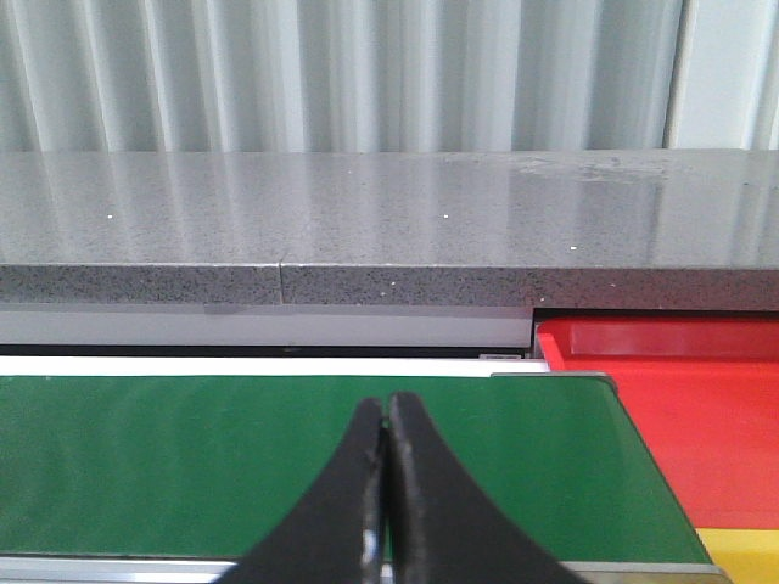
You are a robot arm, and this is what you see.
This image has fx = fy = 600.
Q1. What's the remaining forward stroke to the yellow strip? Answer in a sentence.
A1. I'd say 13.7 cm.

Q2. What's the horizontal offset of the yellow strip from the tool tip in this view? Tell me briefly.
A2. Just about 17.6 cm right.

